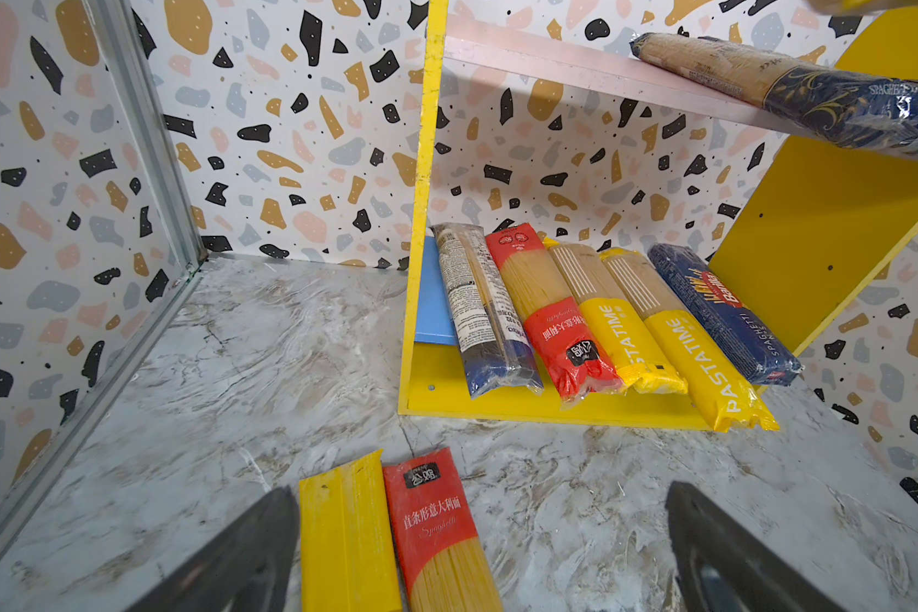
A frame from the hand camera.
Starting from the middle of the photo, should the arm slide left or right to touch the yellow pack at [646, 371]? Right
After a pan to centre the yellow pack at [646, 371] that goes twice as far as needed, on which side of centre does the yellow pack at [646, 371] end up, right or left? Left
